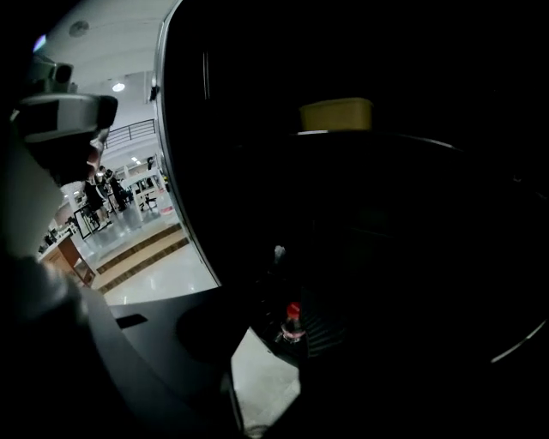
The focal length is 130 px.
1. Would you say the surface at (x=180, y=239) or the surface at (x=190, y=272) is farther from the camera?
surface at (x=180, y=239)
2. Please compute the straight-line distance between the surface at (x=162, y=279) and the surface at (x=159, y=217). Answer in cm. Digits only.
115.1
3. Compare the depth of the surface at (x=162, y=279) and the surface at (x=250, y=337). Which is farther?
surface at (x=162, y=279)
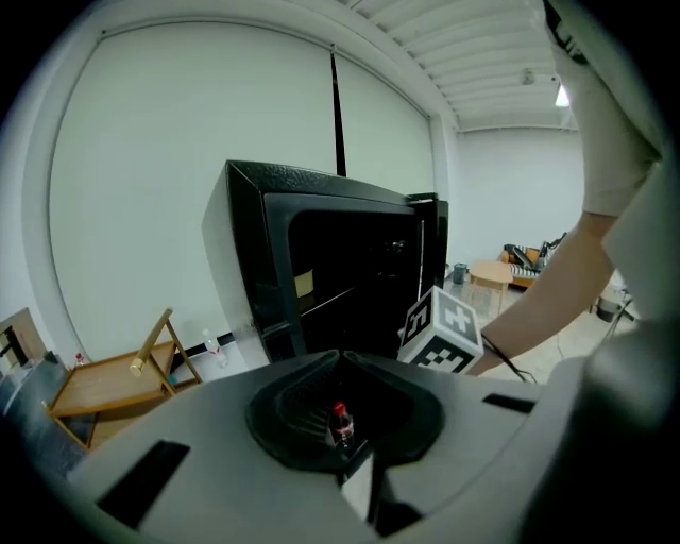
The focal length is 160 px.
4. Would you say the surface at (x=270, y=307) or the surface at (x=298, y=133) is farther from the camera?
surface at (x=298, y=133)
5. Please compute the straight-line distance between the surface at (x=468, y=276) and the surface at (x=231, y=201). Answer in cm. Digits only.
329.7
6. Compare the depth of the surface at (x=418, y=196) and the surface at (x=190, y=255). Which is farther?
surface at (x=190, y=255)
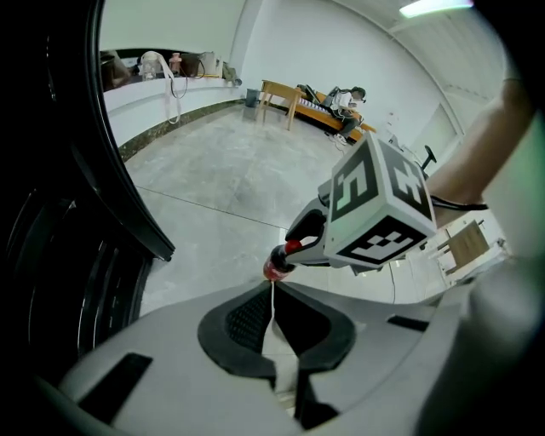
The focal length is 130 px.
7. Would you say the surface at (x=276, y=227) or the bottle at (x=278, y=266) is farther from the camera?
surface at (x=276, y=227)
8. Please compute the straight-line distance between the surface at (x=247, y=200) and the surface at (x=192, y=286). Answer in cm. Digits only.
36.7
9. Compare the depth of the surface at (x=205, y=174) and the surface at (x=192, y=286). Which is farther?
surface at (x=205, y=174)
